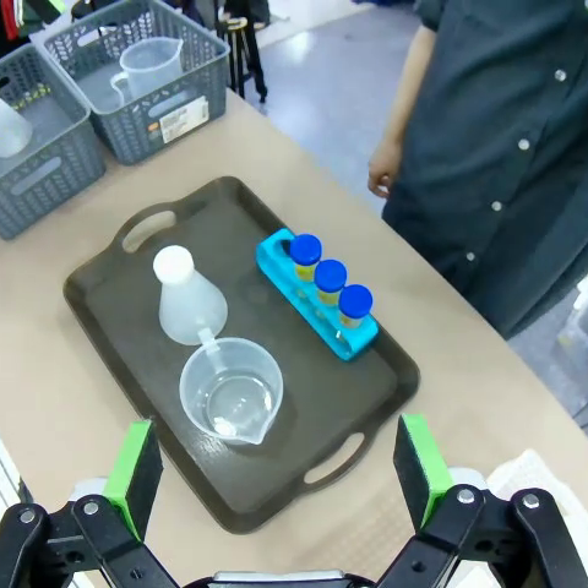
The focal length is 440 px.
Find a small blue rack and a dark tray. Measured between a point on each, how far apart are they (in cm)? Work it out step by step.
Small blue rack: pixel (348, 342), depth ~ 48.3 cm
Dark tray: pixel (337, 398), depth ~ 51.0 cm
Gap across the image ~ 6.9 cm
Depth gap = 51.0 - 48.3 = 2.7 cm
Total distance = sqrt(gap across the image**2 + depth gap**2) = sqrt(6.9**2 + 2.7**2) = 7.4 cm
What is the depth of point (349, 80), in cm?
204.0
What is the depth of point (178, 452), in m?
0.474
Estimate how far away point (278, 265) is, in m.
0.520
